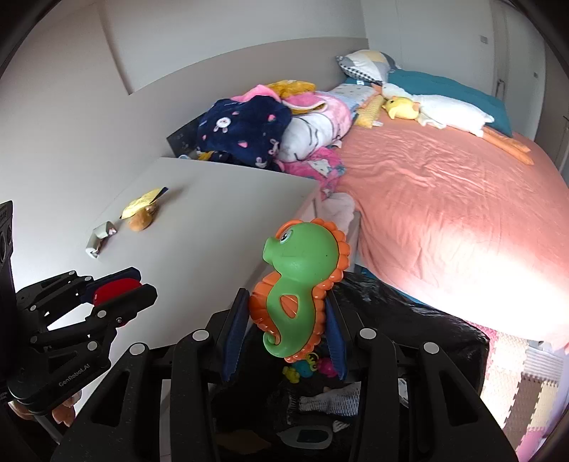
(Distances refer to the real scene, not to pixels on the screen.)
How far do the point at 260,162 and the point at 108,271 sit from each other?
399 mm

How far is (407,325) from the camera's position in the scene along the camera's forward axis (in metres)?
0.23

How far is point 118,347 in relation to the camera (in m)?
0.18

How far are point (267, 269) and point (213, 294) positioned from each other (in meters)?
0.07

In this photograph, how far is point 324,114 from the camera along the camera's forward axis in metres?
0.67

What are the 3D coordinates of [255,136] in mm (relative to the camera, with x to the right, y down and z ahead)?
(-70, -235, 459)

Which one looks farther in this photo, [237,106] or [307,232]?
[237,106]

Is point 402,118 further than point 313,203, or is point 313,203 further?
point 402,118

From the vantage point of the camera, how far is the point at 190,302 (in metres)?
0.22

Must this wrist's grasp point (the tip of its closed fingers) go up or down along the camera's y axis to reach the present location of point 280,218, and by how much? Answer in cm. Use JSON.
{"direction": "up", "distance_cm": 6.2}

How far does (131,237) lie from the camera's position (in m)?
0.31

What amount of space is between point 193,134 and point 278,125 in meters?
0.29

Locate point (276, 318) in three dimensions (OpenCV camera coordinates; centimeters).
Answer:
(-0.4, 3.8, 9.9)

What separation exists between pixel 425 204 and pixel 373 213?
0.575 feet

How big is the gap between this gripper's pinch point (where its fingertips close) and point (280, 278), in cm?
2.8

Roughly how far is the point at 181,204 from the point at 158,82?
0.41 meters

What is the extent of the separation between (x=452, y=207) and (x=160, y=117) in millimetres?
914

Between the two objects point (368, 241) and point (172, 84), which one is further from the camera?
point (368, 241)

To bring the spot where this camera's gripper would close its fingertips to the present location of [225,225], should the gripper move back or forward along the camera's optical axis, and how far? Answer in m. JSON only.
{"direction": "forward", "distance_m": 0.147}

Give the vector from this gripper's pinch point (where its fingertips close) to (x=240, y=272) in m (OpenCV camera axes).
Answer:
(-0.049, 0.000, 0.101)

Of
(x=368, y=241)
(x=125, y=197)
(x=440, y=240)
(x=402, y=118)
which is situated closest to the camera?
(x=125, y=197)

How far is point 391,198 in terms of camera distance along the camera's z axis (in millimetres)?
608

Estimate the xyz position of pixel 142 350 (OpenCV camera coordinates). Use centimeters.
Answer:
(-5.3, 4.2, 6.0)

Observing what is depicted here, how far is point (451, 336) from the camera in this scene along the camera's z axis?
199mm

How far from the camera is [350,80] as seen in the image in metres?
1.25

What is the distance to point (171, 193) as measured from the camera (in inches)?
14.21

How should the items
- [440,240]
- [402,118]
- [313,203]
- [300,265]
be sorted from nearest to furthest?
1. [300,265]
2. [313,203]
3. [440,240]
4. [402,118]
